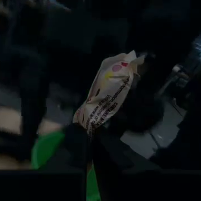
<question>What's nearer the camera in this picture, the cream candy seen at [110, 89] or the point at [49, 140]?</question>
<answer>The cream candy seen at [110, 89]</answer>
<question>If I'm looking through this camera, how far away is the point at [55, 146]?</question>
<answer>40.0 cm</answer>
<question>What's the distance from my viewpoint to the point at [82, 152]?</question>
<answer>7.0 cm</answer>
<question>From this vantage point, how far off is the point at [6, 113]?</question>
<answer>54.3 cm</answer>
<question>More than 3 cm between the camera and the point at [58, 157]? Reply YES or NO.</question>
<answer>YES</answer>
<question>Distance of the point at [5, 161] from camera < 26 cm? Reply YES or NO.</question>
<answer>NO</answer>
